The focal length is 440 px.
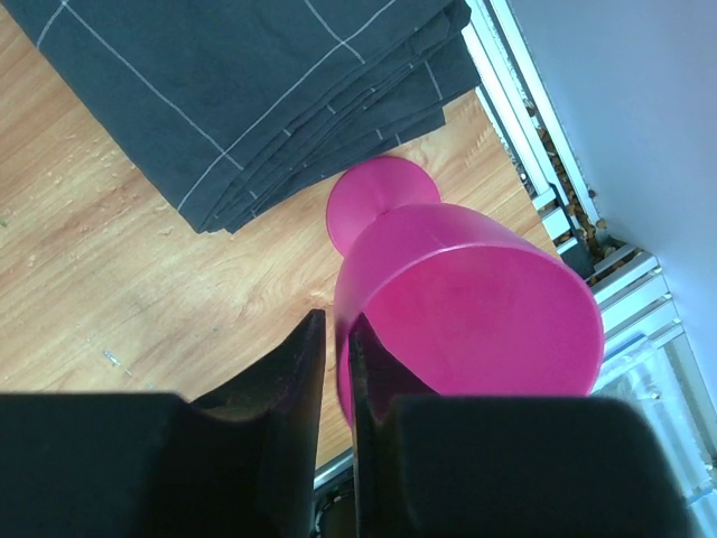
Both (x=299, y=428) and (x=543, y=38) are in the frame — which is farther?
(x=543, y=38)

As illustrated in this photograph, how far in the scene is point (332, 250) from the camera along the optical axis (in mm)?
287

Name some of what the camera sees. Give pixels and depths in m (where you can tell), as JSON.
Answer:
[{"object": "metal rail", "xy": [560, 191], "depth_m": 0.349}, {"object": "folded dark cloth", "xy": [248, 91], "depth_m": 0.221}, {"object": "magenta wine glass", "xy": [471, 304]}]

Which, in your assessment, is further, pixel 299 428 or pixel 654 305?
pixel 654 305

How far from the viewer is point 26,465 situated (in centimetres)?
3.0

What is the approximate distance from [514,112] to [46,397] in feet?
1.07

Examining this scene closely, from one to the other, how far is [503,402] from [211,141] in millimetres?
225

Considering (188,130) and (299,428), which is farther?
(188,130)

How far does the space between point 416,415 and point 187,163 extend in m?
0.23

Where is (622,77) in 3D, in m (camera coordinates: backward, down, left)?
(-0.240, -0.105, -0.149)

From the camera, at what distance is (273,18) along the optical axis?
21.0 cm

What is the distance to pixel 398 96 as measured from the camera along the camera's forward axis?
0.24 meters

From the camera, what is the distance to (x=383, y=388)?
0.08 metres

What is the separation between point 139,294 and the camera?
0.28 metres

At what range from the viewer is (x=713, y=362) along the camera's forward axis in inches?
14.07

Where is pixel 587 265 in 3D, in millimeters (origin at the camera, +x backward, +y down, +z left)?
(-350, -1, -187)

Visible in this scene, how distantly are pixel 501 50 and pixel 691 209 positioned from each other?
15.8 centimetres

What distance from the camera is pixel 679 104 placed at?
0.714 ft
